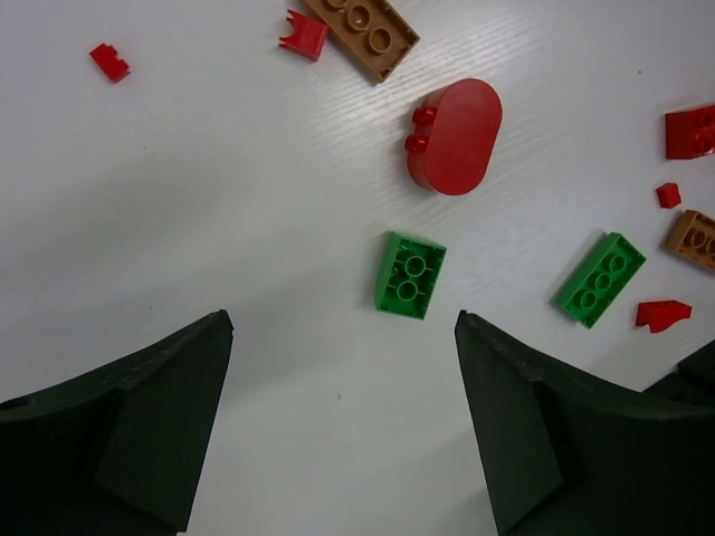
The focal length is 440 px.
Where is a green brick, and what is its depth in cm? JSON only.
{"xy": [615, 261], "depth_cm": 30.8}
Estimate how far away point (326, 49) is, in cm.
24.4
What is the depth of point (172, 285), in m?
0.259
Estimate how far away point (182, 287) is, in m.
0.261
